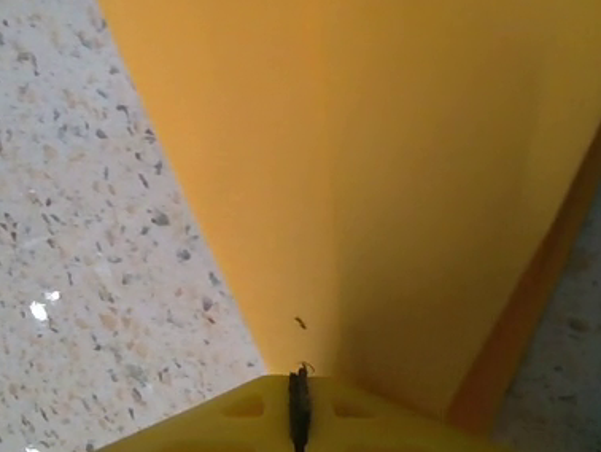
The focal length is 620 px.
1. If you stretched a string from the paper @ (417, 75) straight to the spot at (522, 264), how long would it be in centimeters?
2.6 centimeters
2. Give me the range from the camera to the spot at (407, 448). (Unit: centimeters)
7.2 centimeters
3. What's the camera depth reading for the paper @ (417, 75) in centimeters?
7.6 centimeters
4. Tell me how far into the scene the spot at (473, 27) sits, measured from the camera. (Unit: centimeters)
7.0 centimeters
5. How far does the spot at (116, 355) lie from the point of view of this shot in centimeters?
13.7 centimeters
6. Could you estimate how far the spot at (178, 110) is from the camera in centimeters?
10.3 centimeters
